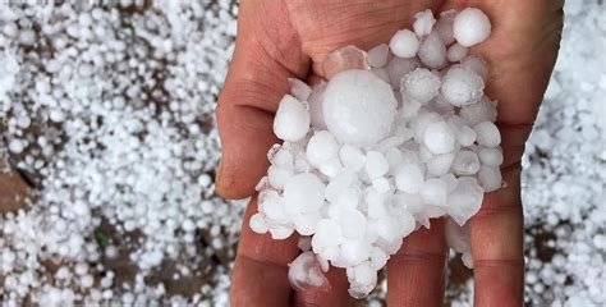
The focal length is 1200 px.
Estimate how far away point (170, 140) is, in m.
0.486
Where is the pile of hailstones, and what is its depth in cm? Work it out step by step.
Position in the image: (382, 151)
Endpoints: (290, 279), (487, 18)
Size in the image = √((487 - 290)² + (279 - 18)²) = 327 px
Actual size ≈ 10.1 cm
Depth = focal length · actual size / size in the image = 1200 · 10.1 / 327 = 37.1 cm
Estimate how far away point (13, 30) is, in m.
0.491
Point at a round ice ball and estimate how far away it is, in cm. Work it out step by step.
Position in the image: (358, 108)
Endpoints: (339, 73), (377, 141)
Size in the image = √((377 - 339)² + (141 - 73)²) = 78 px
Actual size ≈ 2.4 cm
Depth = focal length · actual size / size in the image = 1200 · 2.4 / 78 = 36.9 cm
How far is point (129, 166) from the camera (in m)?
0.483
